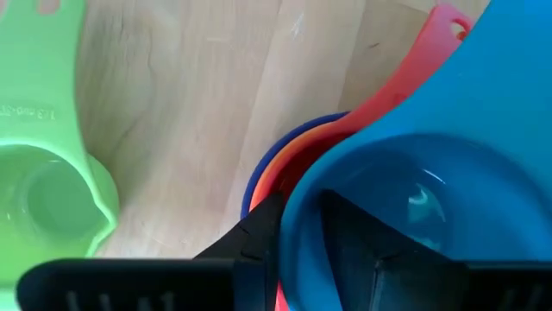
> Loading items starting from the right side of the image, is the green cup near (43, 164) loaded before or after the light blue cup near (431, 173)?
after
> To tow the light blue cup near (431, 173) farther from the green cup near (43, 164), which way should the robot drag it, left or right?
right
